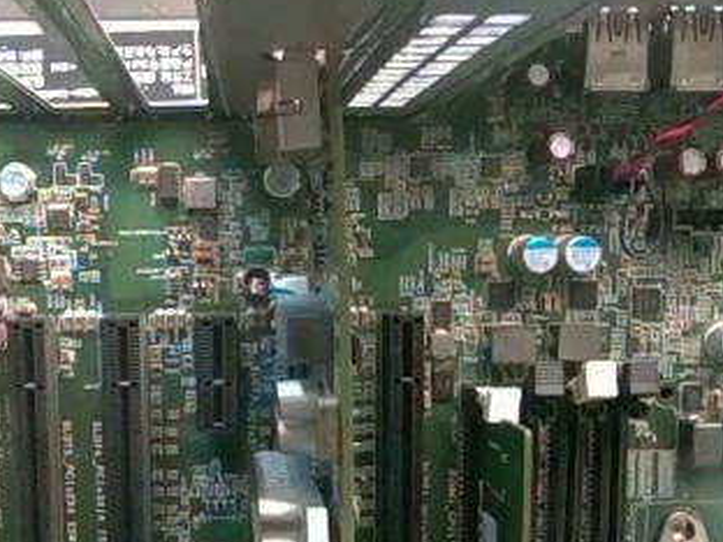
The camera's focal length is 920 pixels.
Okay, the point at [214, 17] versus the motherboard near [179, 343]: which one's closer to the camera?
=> the point at [214, 17]
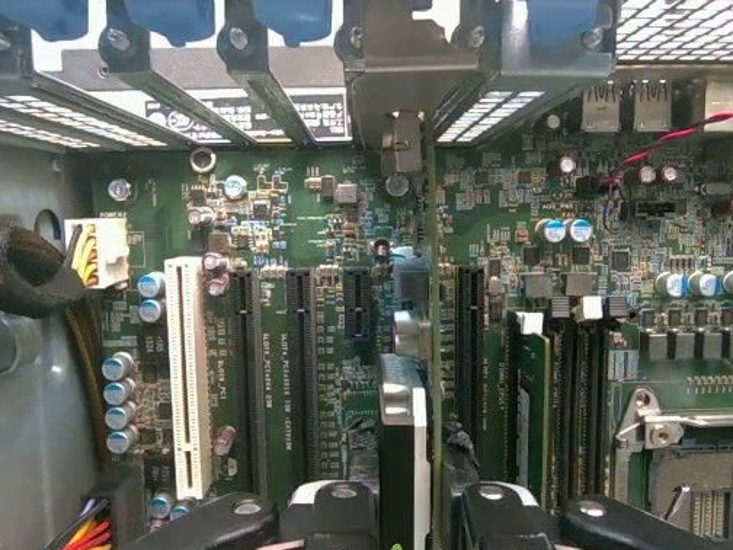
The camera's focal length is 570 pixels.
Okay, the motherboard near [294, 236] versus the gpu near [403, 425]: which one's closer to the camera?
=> the gpu
